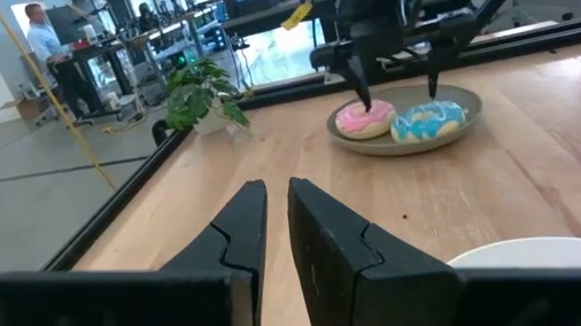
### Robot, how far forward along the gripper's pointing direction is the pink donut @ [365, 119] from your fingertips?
0.367 m

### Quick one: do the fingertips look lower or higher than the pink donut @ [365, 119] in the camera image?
lower

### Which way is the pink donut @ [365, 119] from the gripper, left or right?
right

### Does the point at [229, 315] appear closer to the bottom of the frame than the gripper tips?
yes

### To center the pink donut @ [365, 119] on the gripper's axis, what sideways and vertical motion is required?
0.157 m right, then 0.108 m down

